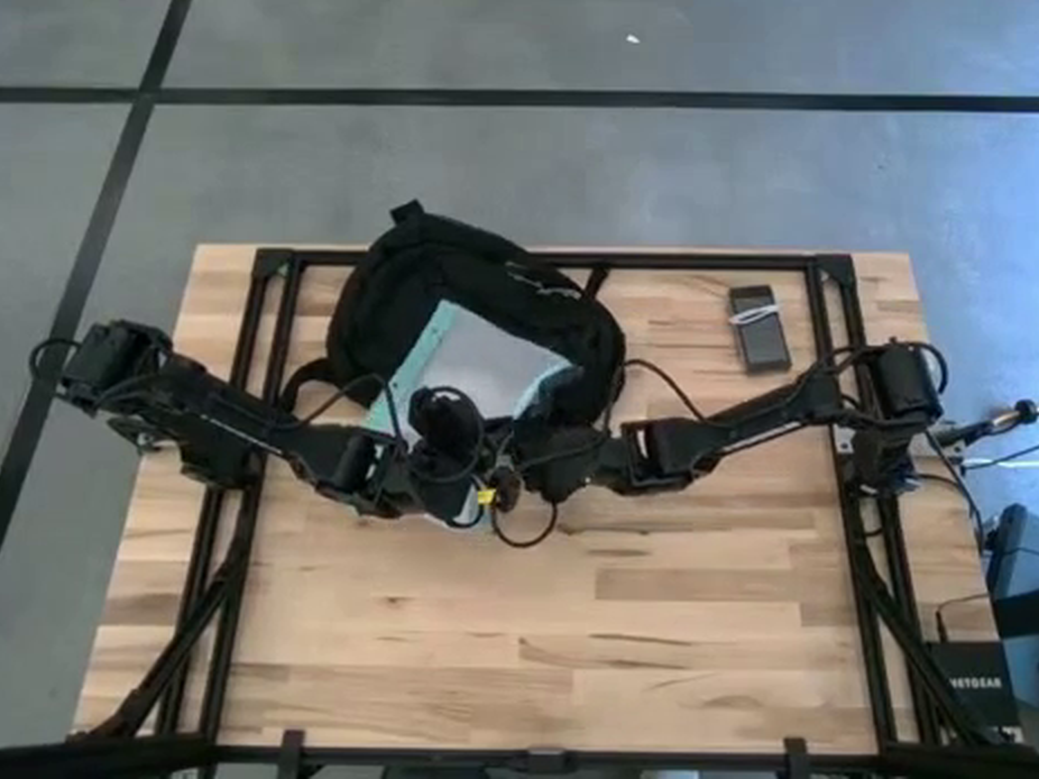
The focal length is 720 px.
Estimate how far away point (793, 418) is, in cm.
70.9
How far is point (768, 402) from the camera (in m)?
0.733
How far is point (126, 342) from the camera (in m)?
0.695
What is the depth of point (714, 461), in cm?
79.5
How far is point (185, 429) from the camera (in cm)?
83.0
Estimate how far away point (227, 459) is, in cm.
90.5
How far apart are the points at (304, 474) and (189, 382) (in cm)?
14.5
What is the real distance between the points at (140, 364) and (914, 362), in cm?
76.6
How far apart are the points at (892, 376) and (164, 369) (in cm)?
69.7
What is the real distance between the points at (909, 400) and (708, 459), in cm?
21.1
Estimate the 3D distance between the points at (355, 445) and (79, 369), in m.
0.265
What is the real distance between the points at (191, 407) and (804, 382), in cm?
59.2
